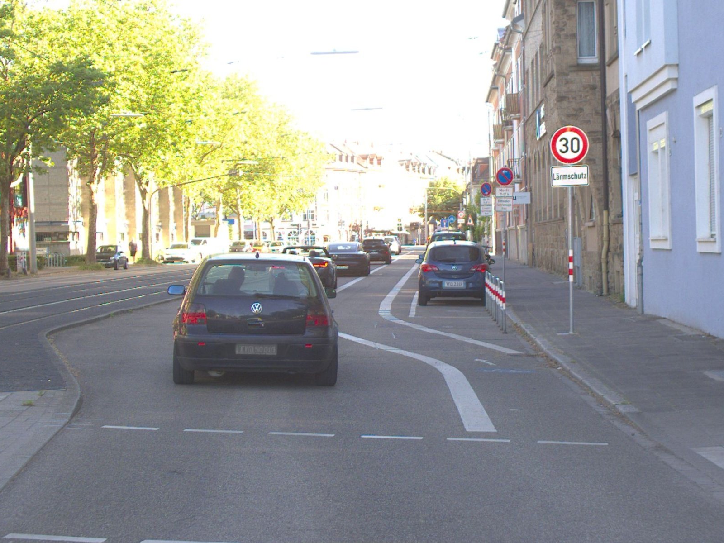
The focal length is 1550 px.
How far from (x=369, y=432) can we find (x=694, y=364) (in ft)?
22.8

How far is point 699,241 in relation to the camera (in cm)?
2405

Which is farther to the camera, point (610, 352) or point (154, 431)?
point (610, 352)

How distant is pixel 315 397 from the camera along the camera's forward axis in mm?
15231

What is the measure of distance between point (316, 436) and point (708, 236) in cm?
1233

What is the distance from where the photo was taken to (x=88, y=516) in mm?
8986

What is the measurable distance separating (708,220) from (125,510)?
15.8m

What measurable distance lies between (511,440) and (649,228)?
764 inches

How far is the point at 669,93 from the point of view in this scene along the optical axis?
86.0ft

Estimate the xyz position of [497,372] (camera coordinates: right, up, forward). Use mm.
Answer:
(1631, -1201, 18616)

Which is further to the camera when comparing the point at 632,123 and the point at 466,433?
the point at 632,123

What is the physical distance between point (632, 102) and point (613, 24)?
3.23 meters

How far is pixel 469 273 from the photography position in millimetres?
35537

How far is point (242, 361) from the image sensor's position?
49.4 ft

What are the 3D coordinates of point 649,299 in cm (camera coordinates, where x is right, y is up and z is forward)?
(579, -56, 3115)

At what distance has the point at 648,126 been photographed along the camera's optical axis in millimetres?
30235

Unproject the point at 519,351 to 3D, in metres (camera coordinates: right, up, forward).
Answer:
(2.24, -1.14, 22.11)

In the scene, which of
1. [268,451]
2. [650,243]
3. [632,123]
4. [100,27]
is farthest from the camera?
[100,27]

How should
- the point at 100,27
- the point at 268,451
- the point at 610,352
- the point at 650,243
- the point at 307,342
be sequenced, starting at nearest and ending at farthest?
the point at 268,451 → the point at 307,342 → the point at 610,352 → the point at 650,243 → the point at 100,27

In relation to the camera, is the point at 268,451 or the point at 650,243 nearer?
the point at 268,451

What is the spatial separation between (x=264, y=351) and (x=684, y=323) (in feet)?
38.7

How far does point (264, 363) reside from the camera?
1507cm

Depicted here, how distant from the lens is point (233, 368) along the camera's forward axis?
49.5 feet
